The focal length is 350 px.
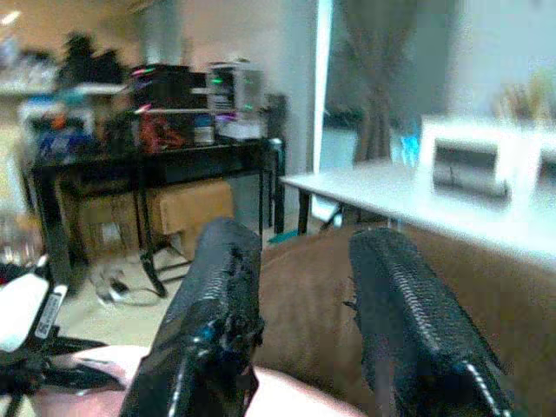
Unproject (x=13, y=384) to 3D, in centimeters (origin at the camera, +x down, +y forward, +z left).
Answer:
(13.8, 27.0, 20.4)

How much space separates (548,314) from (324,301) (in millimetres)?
367

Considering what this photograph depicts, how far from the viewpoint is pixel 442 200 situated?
36.76 inches

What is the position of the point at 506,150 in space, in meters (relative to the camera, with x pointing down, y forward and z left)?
(-0.183, 1.170, -0.772)

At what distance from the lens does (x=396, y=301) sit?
69mm

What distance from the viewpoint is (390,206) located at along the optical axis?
0.879 m

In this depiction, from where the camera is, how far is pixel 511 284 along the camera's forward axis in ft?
1.766

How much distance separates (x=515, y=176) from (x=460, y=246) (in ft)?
2.361

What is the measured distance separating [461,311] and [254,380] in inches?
1.70

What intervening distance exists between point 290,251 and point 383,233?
685 mm

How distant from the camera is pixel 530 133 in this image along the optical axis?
1.110 meters

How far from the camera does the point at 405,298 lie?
0.066 metres

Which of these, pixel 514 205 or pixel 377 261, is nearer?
pixel 377 261

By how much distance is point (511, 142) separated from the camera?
1156 millimetres

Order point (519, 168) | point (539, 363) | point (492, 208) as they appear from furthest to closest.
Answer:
point (519, 168), point (492, 208), point (539, 363)

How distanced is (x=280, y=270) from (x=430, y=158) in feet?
3.082

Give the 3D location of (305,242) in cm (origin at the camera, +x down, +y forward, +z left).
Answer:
(8.4, 78.1, -6.2)

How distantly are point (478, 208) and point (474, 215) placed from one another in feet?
0.191

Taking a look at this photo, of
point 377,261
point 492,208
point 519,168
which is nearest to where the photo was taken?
point 377,261

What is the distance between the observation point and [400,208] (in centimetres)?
86.8

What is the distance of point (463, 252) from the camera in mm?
620

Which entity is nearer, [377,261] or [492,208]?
[377,261]
